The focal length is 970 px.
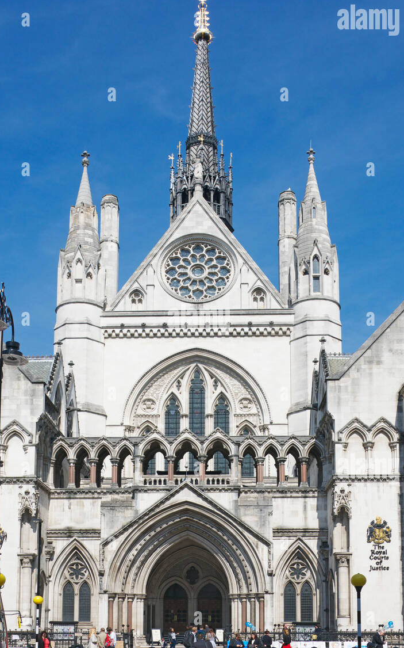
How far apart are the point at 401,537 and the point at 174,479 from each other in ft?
33.4

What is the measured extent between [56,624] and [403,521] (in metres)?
14.6

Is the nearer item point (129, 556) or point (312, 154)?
point (129, 556)

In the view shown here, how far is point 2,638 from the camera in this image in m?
25.0

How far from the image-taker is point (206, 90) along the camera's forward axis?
71859 mm

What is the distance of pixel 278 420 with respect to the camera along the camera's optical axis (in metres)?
49.2

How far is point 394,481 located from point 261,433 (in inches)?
424

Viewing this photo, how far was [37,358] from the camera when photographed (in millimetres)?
47164

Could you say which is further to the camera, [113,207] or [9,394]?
[113,207]

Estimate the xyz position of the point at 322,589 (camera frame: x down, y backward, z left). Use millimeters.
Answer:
(11348, -41079, -5165)

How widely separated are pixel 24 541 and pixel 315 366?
56.0ft

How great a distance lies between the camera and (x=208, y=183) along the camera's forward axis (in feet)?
212

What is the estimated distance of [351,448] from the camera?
133ft

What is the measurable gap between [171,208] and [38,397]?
27.6m

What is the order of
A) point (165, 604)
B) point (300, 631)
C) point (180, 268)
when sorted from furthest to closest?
point (180, 268) → point (165, 604) → point (300, 631)

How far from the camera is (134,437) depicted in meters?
45.8

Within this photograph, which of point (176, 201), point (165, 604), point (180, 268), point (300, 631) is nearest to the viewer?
point (300, 631)

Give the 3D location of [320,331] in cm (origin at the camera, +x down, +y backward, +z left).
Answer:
(40, -4921, -603)

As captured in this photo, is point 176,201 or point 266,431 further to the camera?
point 176,201

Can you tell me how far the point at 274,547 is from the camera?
41.9 metres

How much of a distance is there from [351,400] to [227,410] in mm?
11012

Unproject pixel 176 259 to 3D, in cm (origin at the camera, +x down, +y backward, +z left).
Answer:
(-358, -5406, 141)

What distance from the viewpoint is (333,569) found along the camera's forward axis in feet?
130
